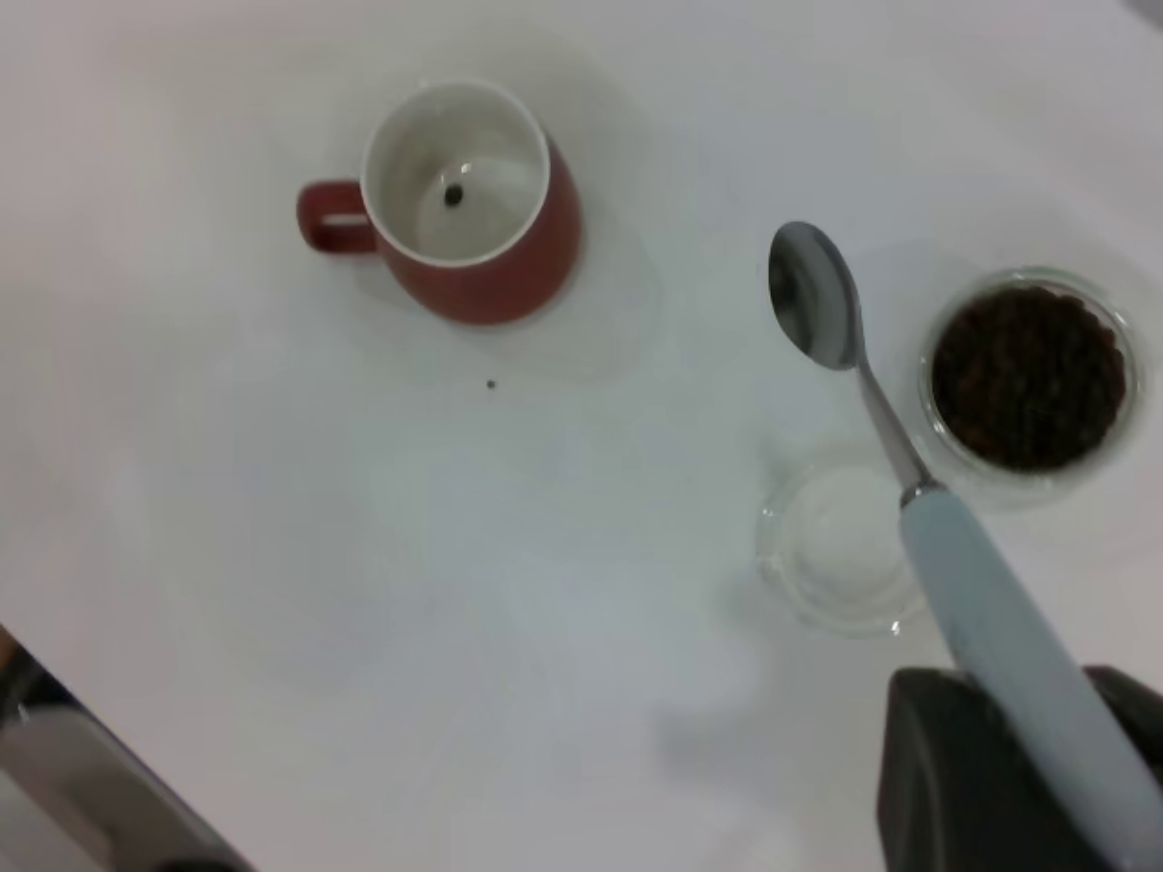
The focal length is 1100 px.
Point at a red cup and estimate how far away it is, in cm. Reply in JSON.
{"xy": [462, 198], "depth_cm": 50.3}
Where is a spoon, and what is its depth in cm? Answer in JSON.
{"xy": [1129, 798], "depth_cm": 10.7}
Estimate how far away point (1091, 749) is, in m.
0.113
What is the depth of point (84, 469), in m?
0.546
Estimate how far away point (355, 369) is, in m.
0.536
